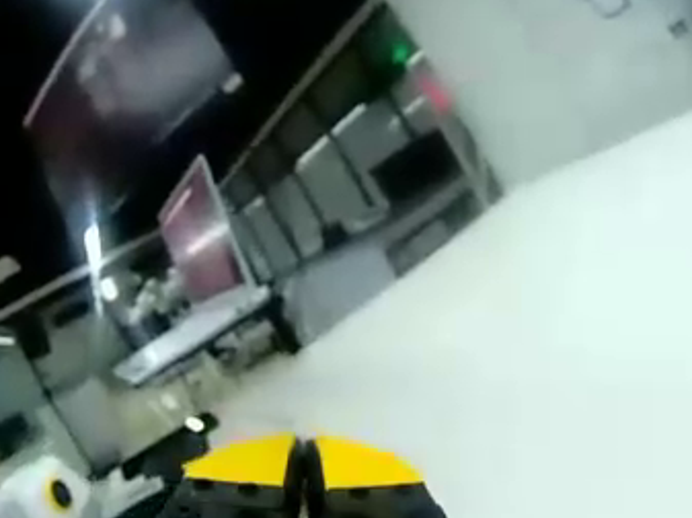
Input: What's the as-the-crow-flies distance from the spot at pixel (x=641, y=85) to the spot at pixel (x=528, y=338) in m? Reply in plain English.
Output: I get 2.86 metres.
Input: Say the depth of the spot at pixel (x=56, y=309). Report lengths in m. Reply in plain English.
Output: It's 3.97 metres away.
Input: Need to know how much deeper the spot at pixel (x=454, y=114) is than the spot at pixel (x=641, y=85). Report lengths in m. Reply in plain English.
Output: Just about 0.81 metres.
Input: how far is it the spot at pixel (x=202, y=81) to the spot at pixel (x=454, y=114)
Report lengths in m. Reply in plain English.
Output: That's roughly 2.75 metres.
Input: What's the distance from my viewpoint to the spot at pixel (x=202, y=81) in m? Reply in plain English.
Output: I'd estimate 0.62 metres.
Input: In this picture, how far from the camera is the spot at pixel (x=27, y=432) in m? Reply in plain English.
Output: It's roughly 3.55 metres from the lens.
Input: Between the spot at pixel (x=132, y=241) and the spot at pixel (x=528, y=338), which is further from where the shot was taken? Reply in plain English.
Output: The spot at pixel (x=132, y=241) is the more distant one.
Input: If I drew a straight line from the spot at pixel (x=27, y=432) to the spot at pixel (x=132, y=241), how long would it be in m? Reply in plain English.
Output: Approximately 2.56 metres.
